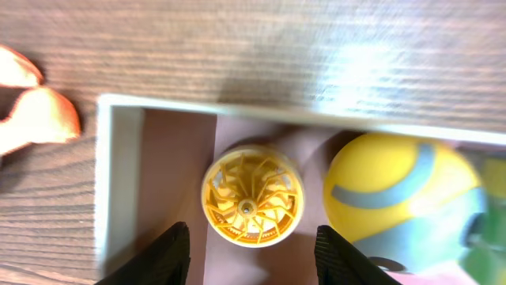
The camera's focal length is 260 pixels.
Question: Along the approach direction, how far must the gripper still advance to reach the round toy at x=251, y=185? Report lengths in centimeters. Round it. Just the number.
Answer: 3

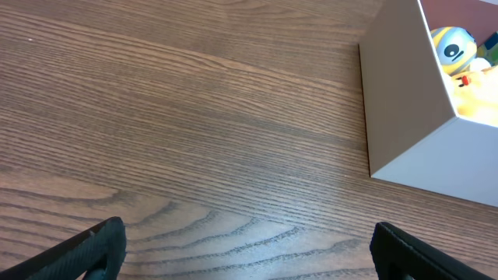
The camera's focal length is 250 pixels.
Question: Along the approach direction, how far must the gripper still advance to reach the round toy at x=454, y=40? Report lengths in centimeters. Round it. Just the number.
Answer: 21

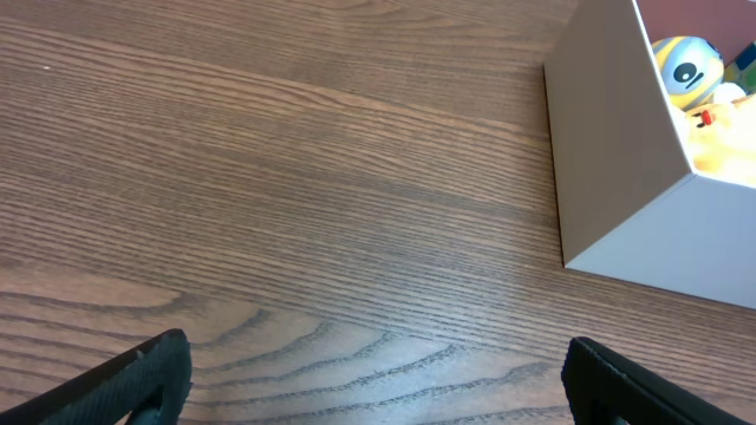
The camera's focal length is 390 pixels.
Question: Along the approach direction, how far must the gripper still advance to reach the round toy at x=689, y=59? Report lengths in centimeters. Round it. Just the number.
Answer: 21

